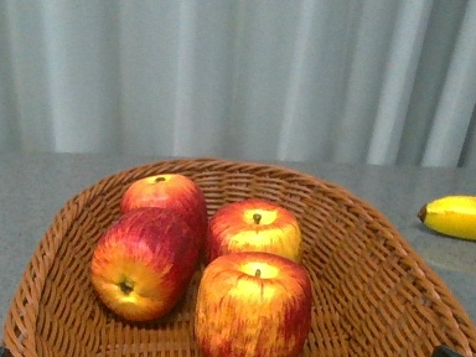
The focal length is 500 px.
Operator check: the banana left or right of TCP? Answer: right
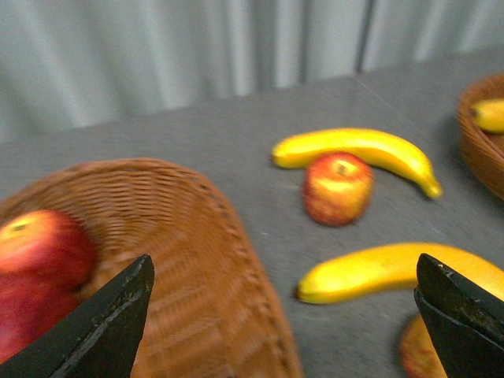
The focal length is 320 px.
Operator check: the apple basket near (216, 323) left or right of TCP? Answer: left
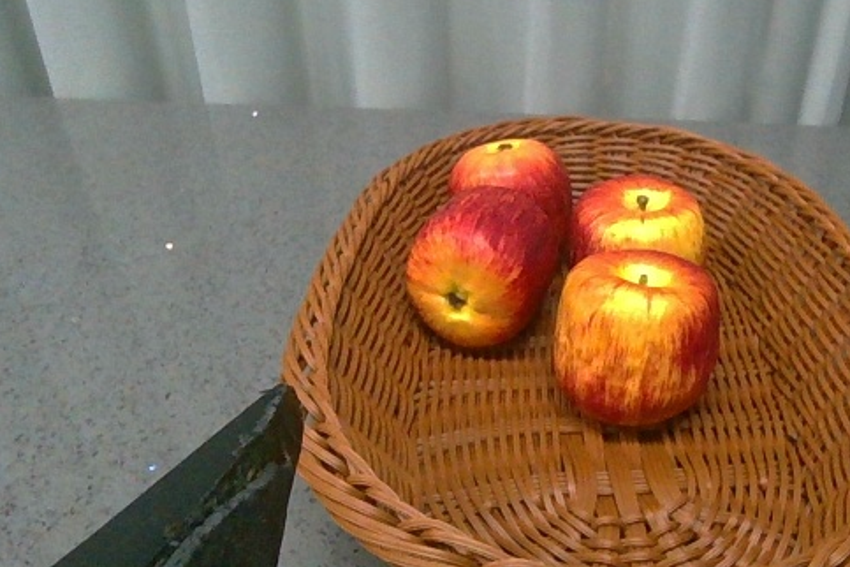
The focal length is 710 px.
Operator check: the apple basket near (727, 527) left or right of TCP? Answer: right
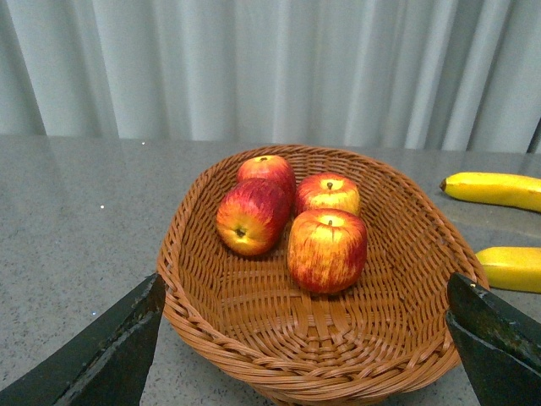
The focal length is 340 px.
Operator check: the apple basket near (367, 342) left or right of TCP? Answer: right
